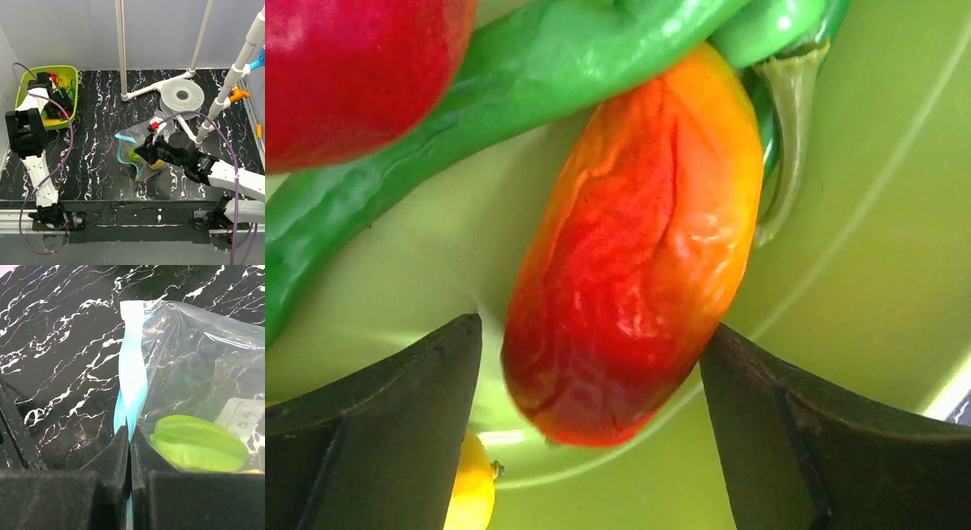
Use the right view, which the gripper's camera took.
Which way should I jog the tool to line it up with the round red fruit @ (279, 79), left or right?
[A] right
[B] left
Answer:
[B] left
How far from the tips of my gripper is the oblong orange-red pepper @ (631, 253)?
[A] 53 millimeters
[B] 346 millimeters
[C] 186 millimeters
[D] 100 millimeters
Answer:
[A] 53 millimeters
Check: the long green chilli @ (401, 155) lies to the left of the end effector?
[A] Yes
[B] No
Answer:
[A] Yes
